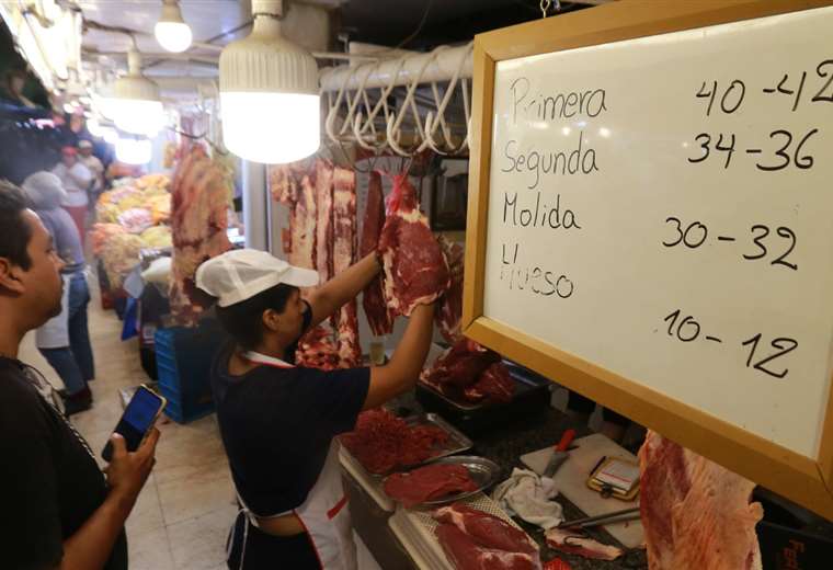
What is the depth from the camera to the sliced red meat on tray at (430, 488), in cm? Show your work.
Edges: (387, 494), (469, 472)
Real size across the view ~ 30.3 cm
Size in the image = sqrt((469 - 387)**2 + (494 - 472)**2) = 85 px
Focal length ~ 560 px
Depth = focal length * real size / size in the image = 560 * 30.3 / 85 = 199.6 cm
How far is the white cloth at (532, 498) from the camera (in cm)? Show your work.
Edges: (494, 491), (563, 520)
Real size across the view ~ 26.2 cm
Size in the image = sqrt((563 - 494)**2 + (520 - 491)**2) = 75 px
Depth = focal length * real size / size in the image = 560 * 26.2 / 75 = 195.6 cm
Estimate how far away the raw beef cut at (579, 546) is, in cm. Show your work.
Edges: (543, 532), (621, 556)
Real size across the view ~ 24.9 cm
Size in the image = sqrt((621 - 543)**2 + (556 - 532)**2) = 82 px
Depth = focal length * real size / size in the image = 560 * 24.9 / 82 = 170.0 cm
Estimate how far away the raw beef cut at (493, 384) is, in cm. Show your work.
Edges: (465, 389), (515, 389)
Real size across the view ~ 21.4 cm
Size in the image = 515 - 465 = 50 px
Depth = focal length * real size / size in the image = 560 * 21.4 / 50 = 239.7 cm
